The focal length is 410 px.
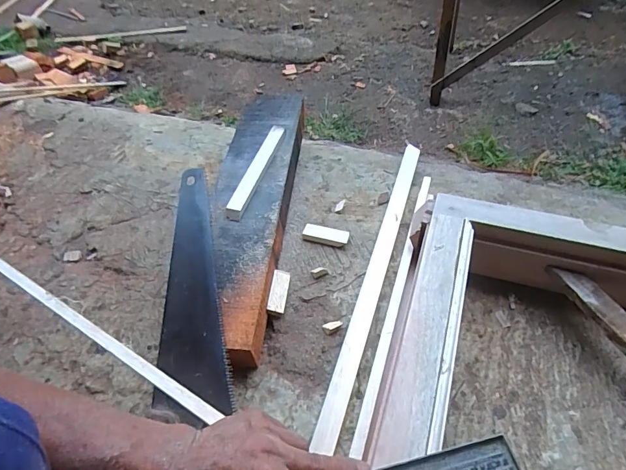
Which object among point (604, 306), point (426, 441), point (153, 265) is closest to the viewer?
point (426, 441)

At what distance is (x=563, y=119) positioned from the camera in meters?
1.037

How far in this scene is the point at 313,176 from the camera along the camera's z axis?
31.44 inches

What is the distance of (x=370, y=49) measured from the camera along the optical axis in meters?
1.379

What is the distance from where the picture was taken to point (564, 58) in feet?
4.139

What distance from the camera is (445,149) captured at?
0.996 metres

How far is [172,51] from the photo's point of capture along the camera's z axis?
138.7 centimetres

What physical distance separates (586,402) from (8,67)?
1672mm

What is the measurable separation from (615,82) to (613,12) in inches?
24.98

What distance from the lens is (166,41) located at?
1.425 metres

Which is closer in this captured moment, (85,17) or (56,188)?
(56,188)

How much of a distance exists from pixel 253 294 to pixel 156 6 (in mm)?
1804

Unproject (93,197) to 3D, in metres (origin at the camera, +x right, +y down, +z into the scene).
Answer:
(-0.429, -0.074, 0.807)

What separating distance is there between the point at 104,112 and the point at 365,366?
0.902m

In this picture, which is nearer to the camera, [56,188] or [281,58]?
[56,188]

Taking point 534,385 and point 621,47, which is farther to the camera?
point 621,47

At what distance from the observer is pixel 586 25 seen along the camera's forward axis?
1.474 meters

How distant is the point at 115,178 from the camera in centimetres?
83.3

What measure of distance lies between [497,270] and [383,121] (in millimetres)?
633

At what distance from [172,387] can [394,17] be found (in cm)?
170.4

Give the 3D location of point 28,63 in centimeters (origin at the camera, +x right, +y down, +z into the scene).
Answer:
(-90.5, -54.4, 132.1)

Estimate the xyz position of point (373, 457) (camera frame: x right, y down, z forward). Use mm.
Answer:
(57, 206, 375)

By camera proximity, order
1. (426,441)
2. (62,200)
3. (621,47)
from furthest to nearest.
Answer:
(621,47), (62,200), (426,441)
